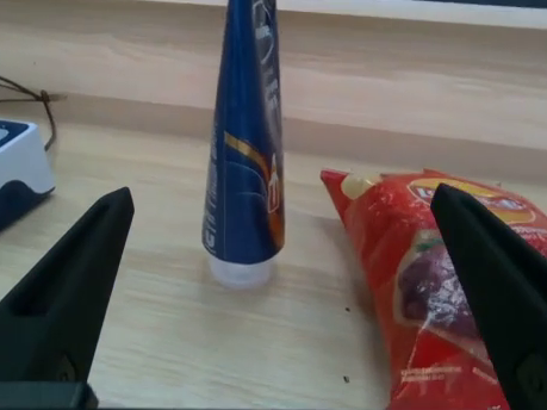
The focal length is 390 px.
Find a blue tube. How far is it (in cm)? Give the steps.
Position in the image: (243, 213)
Edges: (211, 144), (281, 144)
Apparent size = 281 - 211 = 70 px
Real size ~ 4.0 cm
Distance from the camera = focal length * real size / apparent size = 390 * 4.0 / 70 = 22.3 cm
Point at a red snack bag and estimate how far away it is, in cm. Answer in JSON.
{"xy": [442, 371], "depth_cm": 19.4}
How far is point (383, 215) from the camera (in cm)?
27.9
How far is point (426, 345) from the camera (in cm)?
19.6
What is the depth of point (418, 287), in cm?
21.2
